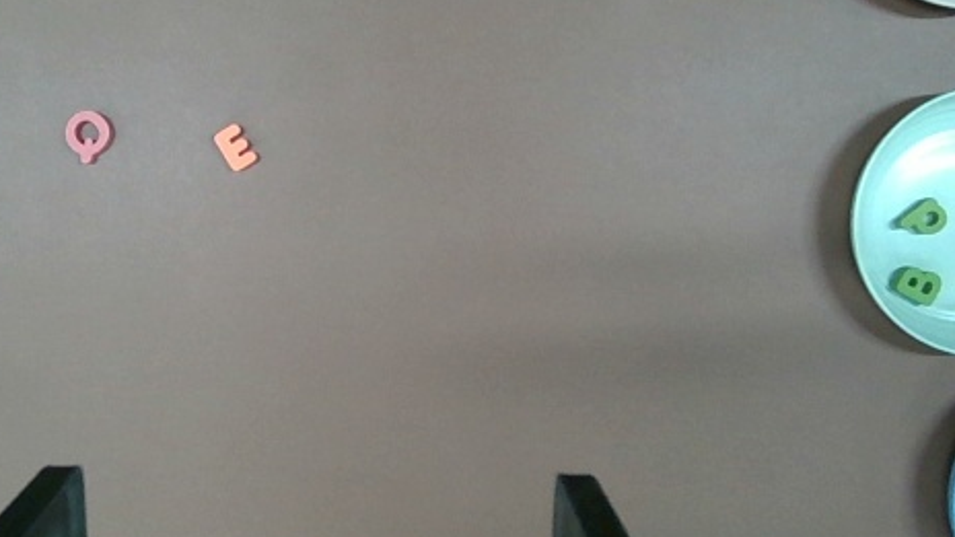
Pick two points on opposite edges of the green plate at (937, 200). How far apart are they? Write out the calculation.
Real size ≈ 18.3 cm
Edges: (937, 97), (937, 346)
Apparent size = 346 - 97 = 249 px
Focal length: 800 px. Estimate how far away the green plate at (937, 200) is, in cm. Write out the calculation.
Distance = focal length × real size / apparent size = 800 × 18.3 / 249 = 58.8 cm
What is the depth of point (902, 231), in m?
0.595
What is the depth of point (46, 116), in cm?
59.5
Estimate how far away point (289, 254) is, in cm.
59.9
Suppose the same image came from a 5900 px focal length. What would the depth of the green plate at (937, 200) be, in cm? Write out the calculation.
Distance = focal length × real size / apparent size = 5900 × 18.3 / 249 = 433.6 cm
